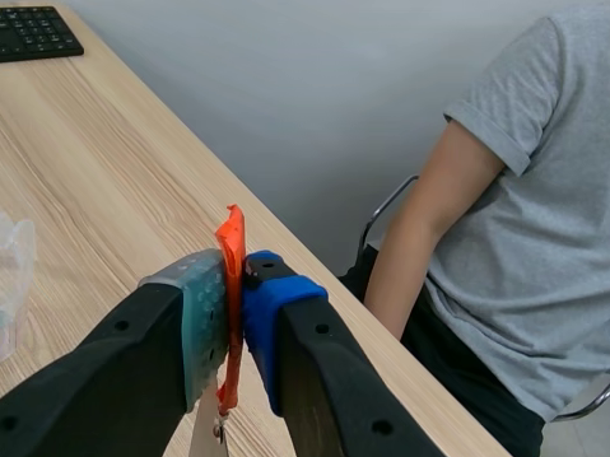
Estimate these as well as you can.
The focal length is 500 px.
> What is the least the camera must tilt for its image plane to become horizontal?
48 degrees.
